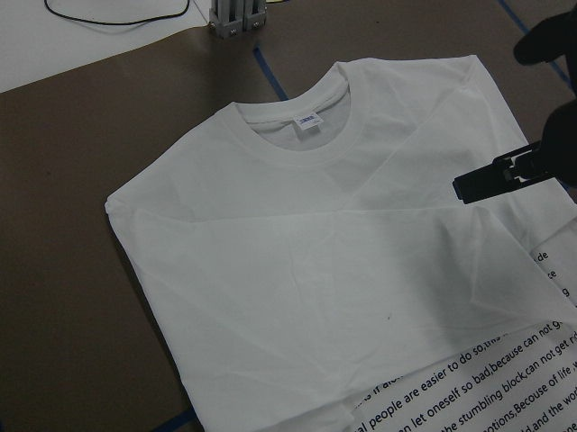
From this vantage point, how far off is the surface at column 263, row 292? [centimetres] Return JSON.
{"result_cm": 43.1}
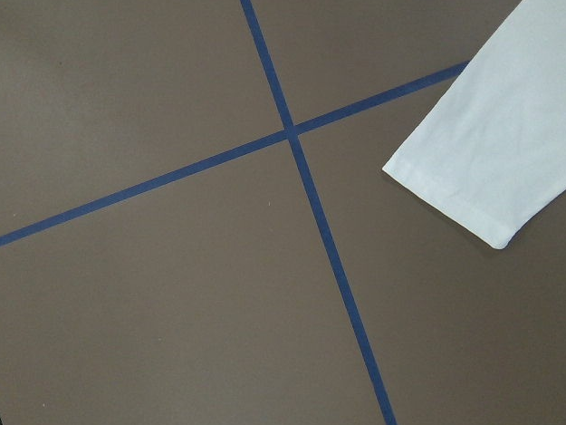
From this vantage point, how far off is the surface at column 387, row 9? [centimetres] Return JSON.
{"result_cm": 40.5}
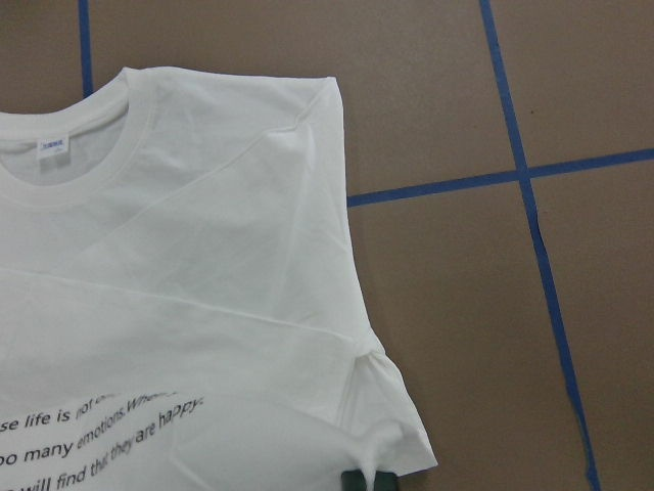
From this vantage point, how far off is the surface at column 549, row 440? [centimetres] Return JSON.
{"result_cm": 38.7}
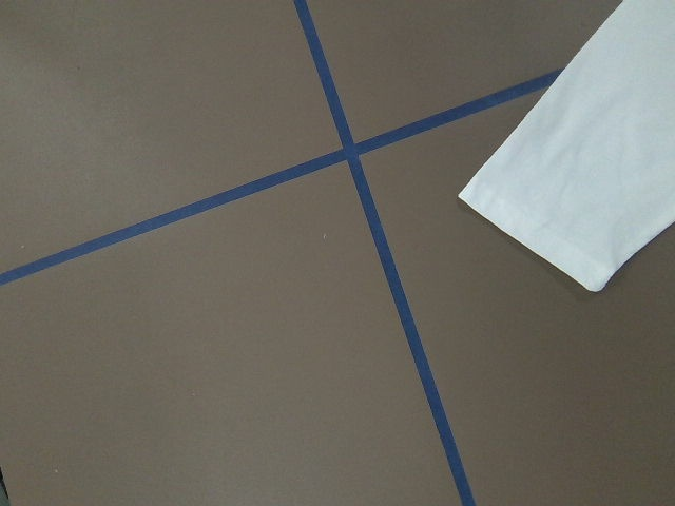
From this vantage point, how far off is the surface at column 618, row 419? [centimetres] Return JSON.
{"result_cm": 37.4}
